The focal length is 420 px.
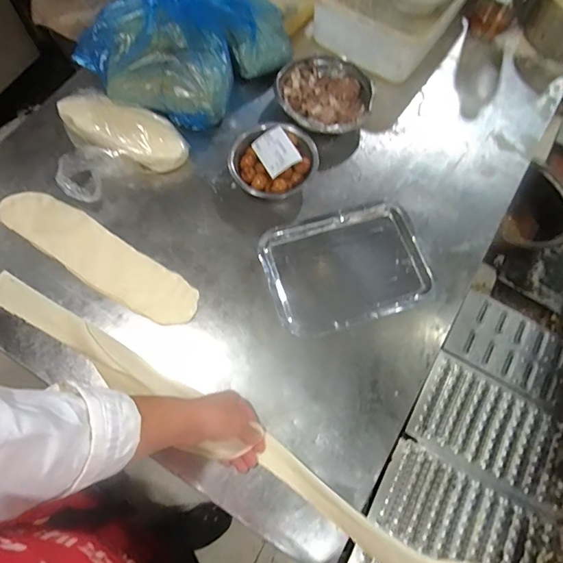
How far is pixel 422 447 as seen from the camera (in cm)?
131.4

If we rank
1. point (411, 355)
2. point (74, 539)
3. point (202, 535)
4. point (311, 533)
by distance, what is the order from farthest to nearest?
point (202, 535) → point (411, 355) → point (311, 533) → point (74, 539)

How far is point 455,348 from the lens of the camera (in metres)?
1.410

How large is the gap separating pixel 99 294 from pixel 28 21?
1.496 m

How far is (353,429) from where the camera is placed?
23.04 inches

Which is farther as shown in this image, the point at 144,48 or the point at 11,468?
the point at 144,48

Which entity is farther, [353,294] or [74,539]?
[353,294]

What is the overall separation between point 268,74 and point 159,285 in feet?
1.450

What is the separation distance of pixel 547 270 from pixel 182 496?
1490mm

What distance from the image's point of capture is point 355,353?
612 mm

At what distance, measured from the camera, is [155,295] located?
0.639 meters

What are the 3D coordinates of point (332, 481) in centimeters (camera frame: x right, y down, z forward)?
(6.7, 26.4, 55.7)

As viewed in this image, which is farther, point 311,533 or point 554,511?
point 554,511

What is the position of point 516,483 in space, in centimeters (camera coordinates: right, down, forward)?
(73.3, 63.2, 131.9)

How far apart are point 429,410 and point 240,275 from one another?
97.5cm

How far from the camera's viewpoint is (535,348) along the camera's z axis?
1.446 m

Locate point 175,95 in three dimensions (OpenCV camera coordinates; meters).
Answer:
(-0.171, -0.300, 0.681)

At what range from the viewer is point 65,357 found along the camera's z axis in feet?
2.001

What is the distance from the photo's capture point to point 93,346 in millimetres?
618

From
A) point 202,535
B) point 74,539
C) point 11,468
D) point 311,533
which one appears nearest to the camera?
point 11,468

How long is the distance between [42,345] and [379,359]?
48.7 centimetres

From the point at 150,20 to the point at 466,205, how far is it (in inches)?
23.47

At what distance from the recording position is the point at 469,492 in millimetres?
1290
